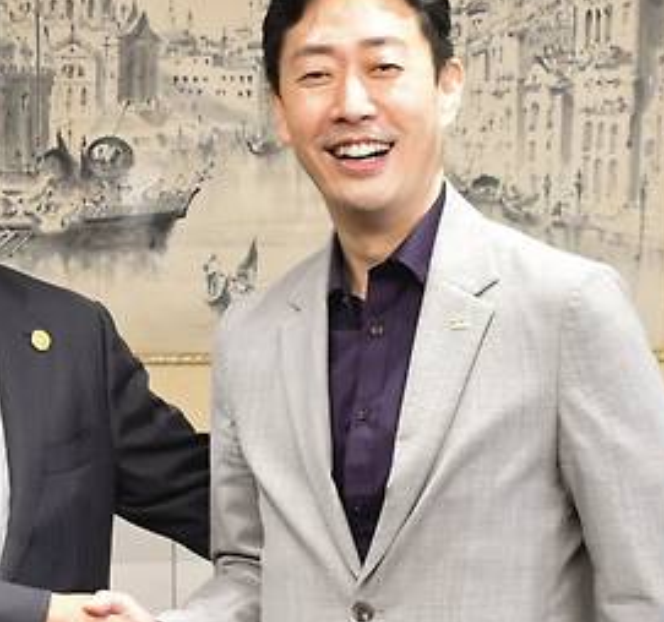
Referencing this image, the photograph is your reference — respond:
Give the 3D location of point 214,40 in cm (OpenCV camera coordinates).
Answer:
(-18, -41, 279)

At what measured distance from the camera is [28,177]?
277 cm

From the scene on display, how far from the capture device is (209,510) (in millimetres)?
2200

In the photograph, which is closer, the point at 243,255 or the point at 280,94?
the point at 280,94

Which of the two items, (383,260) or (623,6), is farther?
(623,6)

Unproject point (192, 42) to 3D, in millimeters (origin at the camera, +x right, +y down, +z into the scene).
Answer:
(-212, -408, 2783)

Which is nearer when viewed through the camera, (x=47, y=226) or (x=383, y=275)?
(x=383, y=275)

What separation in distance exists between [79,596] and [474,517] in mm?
451

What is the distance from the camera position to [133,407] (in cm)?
215

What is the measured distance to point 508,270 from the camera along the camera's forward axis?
188 cm

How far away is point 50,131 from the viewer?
277 cm

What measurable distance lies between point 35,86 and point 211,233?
1.15ft

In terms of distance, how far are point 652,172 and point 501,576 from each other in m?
1.16

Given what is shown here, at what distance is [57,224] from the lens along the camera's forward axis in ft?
9.09

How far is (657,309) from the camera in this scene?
9.30 feet

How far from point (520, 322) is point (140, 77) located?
1108 millimetres

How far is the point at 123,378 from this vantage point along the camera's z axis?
2157 mm

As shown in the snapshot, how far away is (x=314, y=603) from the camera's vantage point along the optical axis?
1880 millimetres

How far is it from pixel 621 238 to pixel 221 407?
965 millimetres

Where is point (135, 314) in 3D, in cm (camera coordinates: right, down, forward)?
(-30, 1, 278)

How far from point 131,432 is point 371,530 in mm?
392
